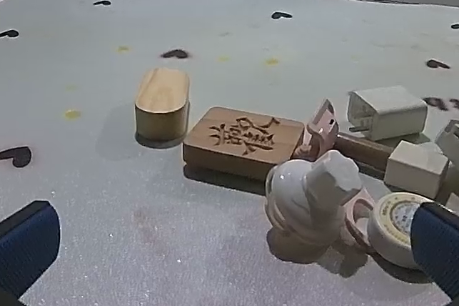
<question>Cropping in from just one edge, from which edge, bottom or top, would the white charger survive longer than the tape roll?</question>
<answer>bottom</answer>
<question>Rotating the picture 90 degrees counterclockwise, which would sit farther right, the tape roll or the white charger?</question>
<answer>the tape roll</answer>
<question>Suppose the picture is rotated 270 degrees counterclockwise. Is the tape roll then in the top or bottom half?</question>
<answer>bottom</answer>
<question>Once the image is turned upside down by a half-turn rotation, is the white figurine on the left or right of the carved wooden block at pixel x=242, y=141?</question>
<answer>left</answer>
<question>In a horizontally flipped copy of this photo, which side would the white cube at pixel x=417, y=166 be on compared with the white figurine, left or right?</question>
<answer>left</answer>
